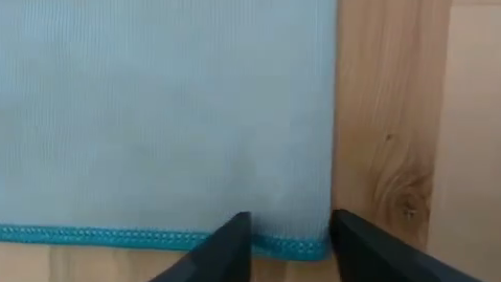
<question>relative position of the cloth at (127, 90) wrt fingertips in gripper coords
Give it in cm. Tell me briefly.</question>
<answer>Should be 5.3 centimeters left, 4.1 centimeters up and 1.4 centimeters forward.</answer>
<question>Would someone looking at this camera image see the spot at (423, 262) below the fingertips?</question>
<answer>Yes.</answer>
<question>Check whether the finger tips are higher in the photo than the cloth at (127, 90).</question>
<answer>No.</answer>
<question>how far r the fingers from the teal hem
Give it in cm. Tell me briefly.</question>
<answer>Around 0.9 centimeters, I'd say.</answer>
